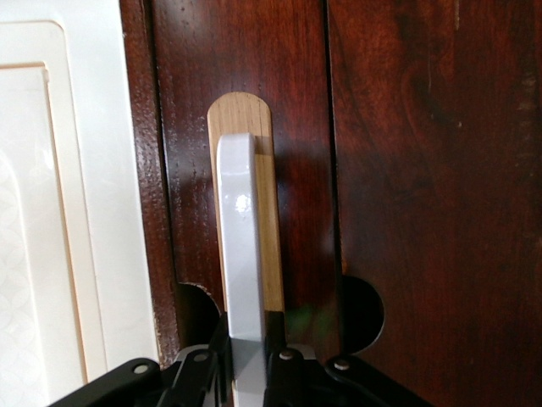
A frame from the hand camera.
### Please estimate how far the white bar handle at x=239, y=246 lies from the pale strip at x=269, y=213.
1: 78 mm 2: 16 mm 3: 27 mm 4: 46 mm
3: 27 mm

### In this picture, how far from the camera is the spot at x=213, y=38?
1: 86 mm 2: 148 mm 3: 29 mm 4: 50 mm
2: 148 mm

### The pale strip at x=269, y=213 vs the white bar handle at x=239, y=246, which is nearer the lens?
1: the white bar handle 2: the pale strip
1: the white bar handle

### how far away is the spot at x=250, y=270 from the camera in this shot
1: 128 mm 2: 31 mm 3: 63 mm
1: 128 mm

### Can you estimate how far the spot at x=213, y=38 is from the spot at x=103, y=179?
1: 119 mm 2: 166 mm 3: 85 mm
3: 85 mm

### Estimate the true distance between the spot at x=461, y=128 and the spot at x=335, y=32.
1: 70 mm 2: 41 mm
1: 70 mm

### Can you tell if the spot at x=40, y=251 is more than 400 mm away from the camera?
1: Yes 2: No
2: No

